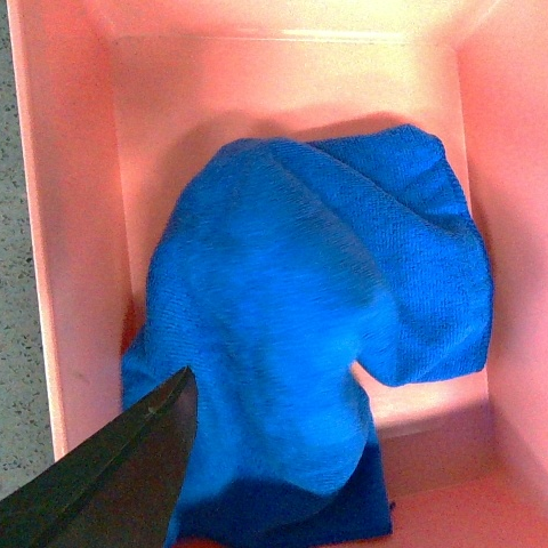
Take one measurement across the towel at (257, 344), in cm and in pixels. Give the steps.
True span ~ 20.3 cm
Edges: (124, 356), (490, 324)
Span in pixels = sqrt((490 - 124)**2 + (356 - 324)**2) = 367 px
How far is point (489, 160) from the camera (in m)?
0.276
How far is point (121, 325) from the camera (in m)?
0.238
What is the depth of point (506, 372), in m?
0.279
